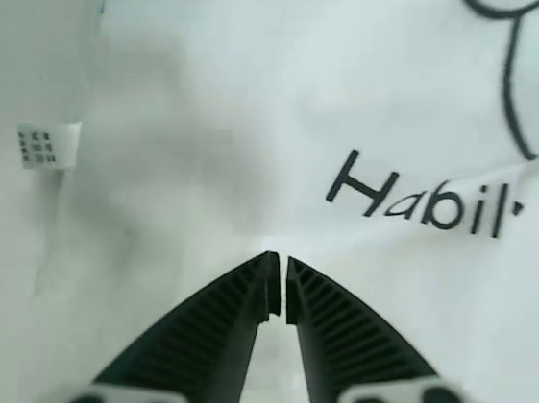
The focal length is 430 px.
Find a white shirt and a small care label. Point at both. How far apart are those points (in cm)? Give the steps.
White shirt: pixel (275, 120), depth ≈ 16.7 cm
Small care label: pixel (41, 143), depth ≈ 16.3 cm
Gap in the image plane ≈ 8.8 cm
Depth gap = 16.7 - 16.3 = 0.4 cm
Straight-line distance = sqrt(gap in the image plane^2 + depth gap^2) = sqrt(8.8^2 + 0.4^2) = 8.8 cm
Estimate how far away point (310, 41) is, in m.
0.155
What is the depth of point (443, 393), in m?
0.077
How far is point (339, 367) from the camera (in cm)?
8.8
